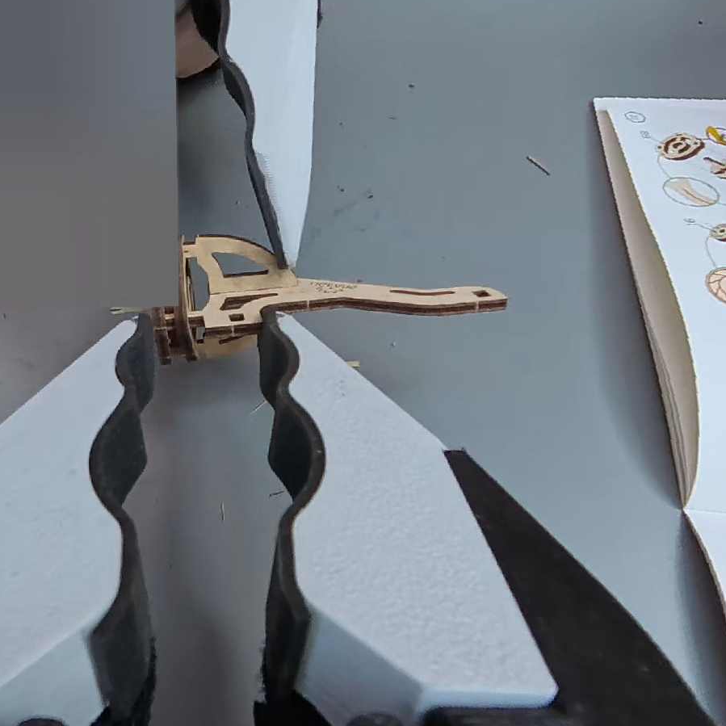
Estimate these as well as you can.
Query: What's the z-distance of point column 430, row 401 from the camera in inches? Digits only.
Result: 7.5
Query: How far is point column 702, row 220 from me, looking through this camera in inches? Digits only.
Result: 8.5
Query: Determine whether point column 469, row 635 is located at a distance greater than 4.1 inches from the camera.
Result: no
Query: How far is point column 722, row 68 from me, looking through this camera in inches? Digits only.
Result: 10.8
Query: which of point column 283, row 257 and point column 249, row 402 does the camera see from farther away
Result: point column 249, row 402
